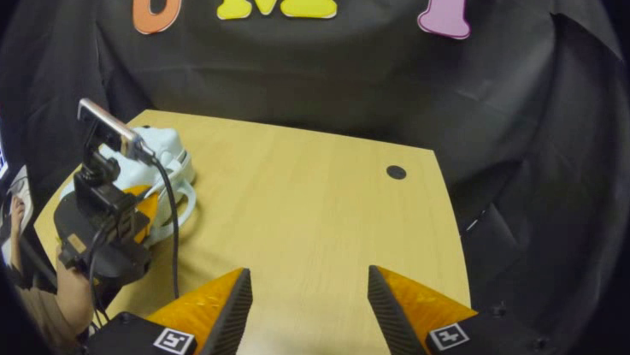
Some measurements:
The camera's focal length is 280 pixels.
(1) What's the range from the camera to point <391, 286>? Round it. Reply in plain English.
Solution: 0.13 m, roughly.
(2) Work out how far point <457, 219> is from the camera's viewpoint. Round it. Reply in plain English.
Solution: I'd say 0.94 m.
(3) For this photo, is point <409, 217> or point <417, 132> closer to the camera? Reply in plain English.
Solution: That would be point <409, 217>.
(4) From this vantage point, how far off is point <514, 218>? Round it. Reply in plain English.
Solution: Roughly 0.74 m from the viewpoint.
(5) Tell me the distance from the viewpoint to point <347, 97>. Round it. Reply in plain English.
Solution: It's roughly 0.70 m from the lens.
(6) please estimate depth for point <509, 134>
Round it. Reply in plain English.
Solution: It's 0.66 m away.
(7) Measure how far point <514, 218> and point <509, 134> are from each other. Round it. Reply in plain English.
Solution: Somewhere around 0.35 m.
